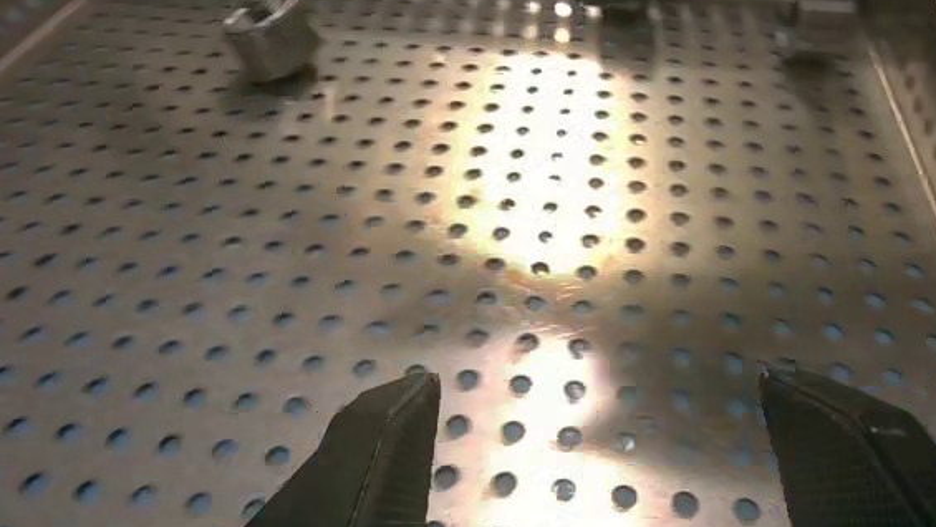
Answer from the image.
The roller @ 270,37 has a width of 0.034 m.
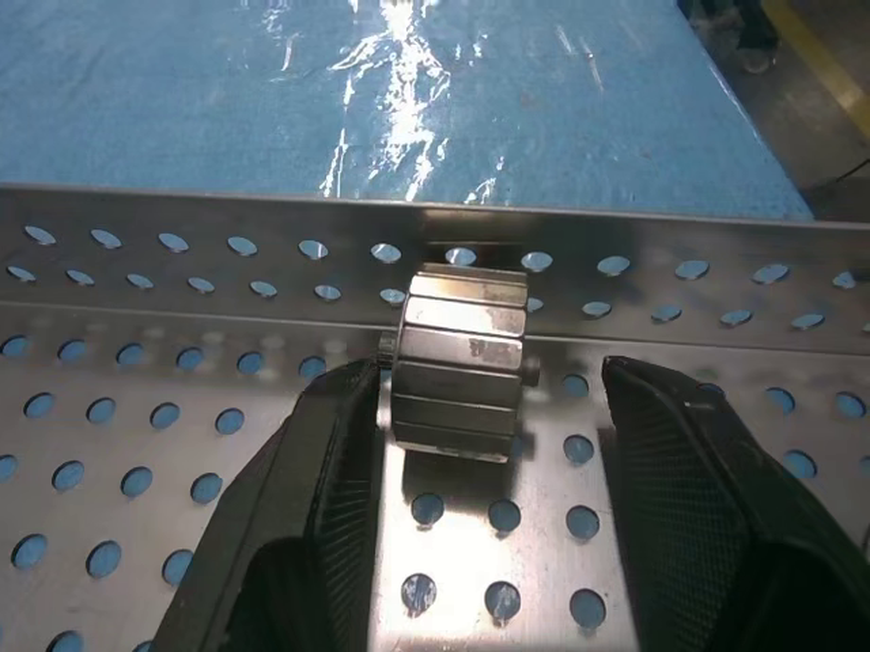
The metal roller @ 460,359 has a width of 0.029 m.
